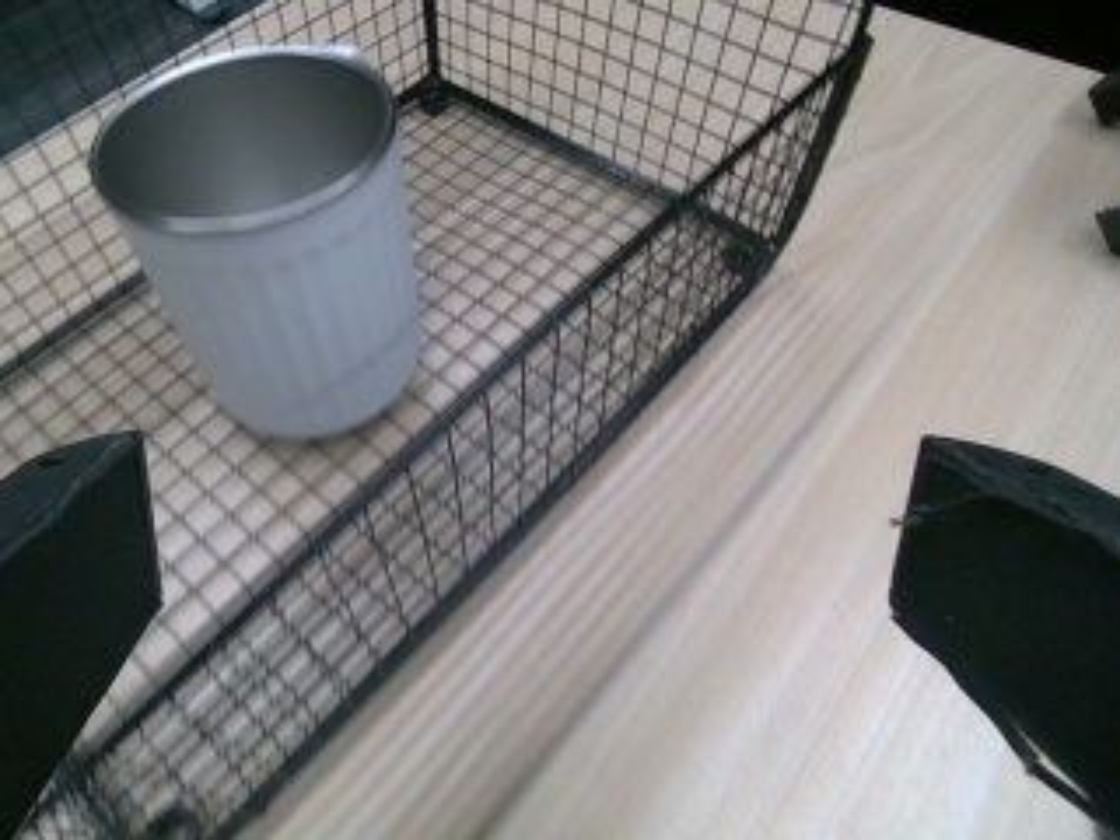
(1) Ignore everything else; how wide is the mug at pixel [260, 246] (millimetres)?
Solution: 78mm
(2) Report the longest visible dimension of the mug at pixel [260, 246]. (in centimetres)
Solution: 12.3cm
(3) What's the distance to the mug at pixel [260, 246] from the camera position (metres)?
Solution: 0.194m
